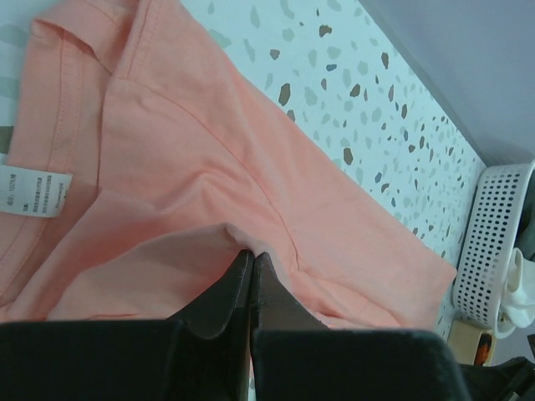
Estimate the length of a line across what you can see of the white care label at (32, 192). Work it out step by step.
Physical span ≈ 2.5 cm
Edges: (29, 216), (36, 170)
Span in the image = √((36 - 29)² + (216 - 170)²) = 47 px
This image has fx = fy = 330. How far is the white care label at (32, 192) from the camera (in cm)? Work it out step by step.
Distance from the camera = focal length × physical span / span in the image = 330 × 2.5 / 47 = 17.6 cm
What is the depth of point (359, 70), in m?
0.35
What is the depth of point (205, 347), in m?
0.04
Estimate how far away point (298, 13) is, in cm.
28.4
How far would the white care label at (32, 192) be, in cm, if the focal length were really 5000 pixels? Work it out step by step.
Distance from the camera = focal length × physical span / span in the image = 5000 × 2.5 / 47 = 266.0 cm
